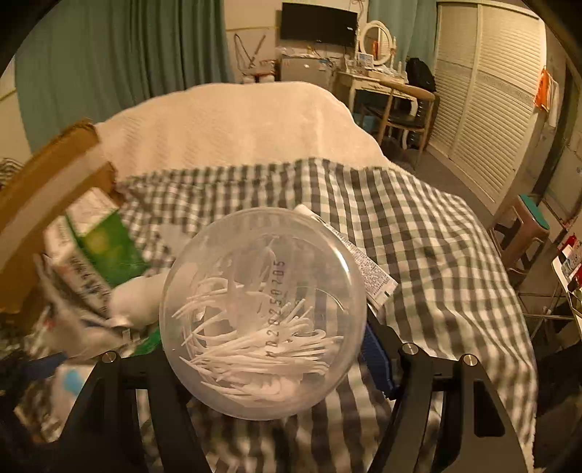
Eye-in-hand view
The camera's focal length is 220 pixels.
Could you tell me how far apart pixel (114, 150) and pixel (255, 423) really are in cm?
53.7 centimetres
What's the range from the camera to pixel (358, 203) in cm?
24.1 centimetres
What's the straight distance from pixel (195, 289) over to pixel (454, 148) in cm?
258.1 centimetres
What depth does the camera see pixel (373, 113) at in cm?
149.6 centimetres
